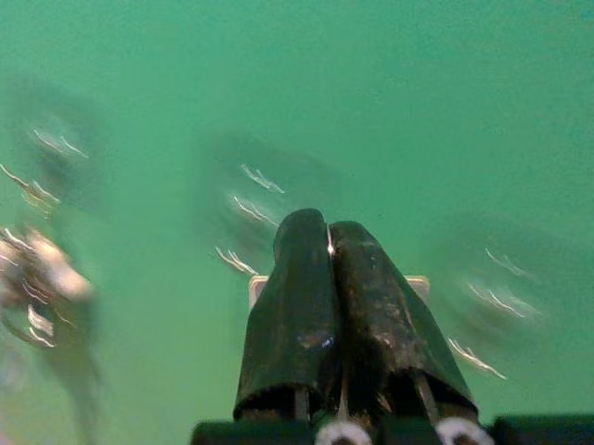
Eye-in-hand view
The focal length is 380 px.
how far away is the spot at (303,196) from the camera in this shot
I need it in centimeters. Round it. 13 centimeters
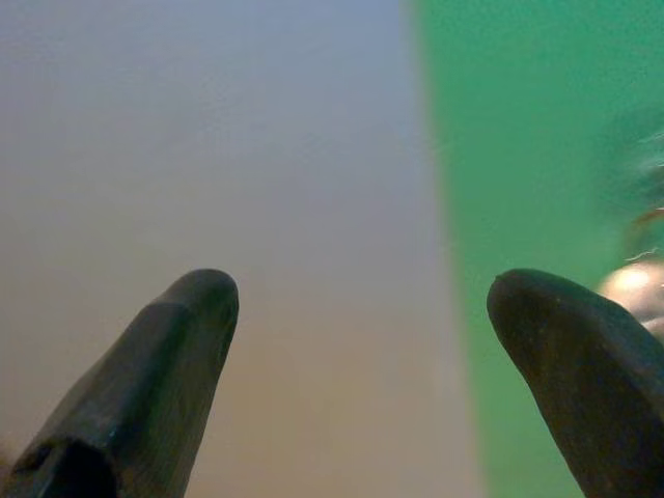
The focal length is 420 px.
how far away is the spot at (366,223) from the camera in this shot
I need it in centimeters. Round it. 22 centimeters
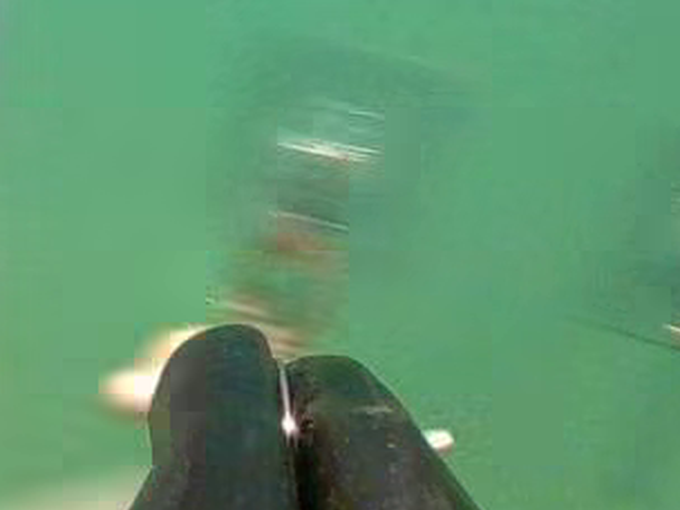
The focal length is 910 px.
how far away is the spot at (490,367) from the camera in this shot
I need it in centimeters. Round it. 24 centimeters
